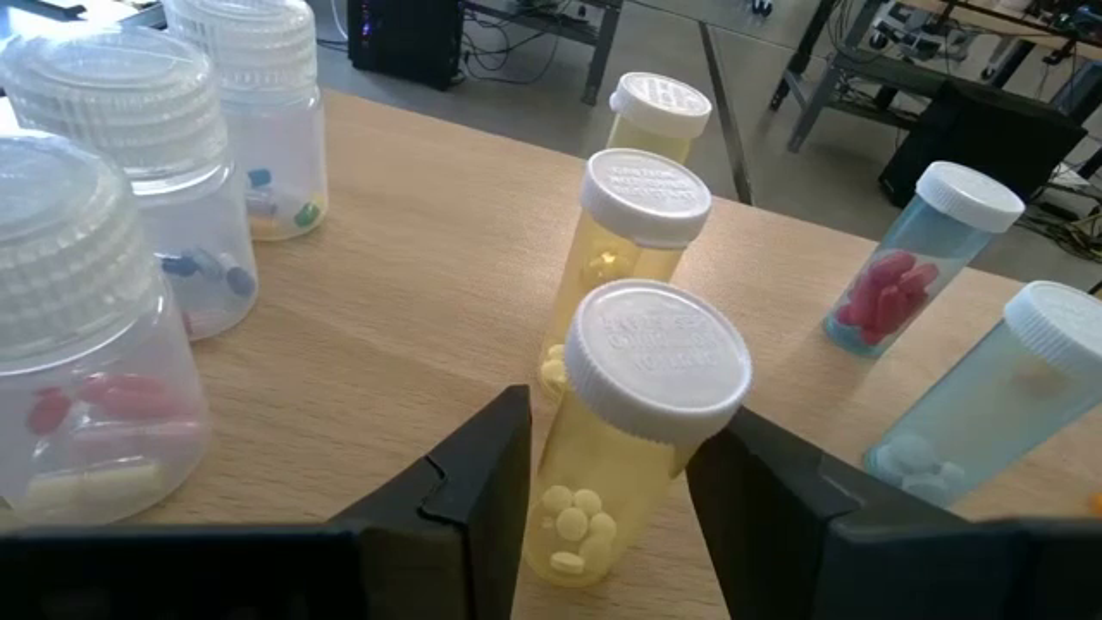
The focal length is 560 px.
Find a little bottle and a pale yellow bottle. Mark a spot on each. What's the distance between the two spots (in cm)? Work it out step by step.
Little bottle: pixel (961, 209), depth ~ 15.4 cm
Pale yellow bottle: pixel (663, 111), depth ~ 14.3 cm
Offset in the image plane ~ 8.8 cm
Depth offset = 15.4 - 14.3 = 1.1 cm
Distance = sqrt(offset in the image plane**2 + depth offset**2) = sqrt(8.8**2 + 1.1**2) = 8.9 cm
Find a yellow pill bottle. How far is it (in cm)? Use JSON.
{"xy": [656, 350], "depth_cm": 7.3}
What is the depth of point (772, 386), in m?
0.170
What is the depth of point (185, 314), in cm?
12.9
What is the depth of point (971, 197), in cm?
15.2
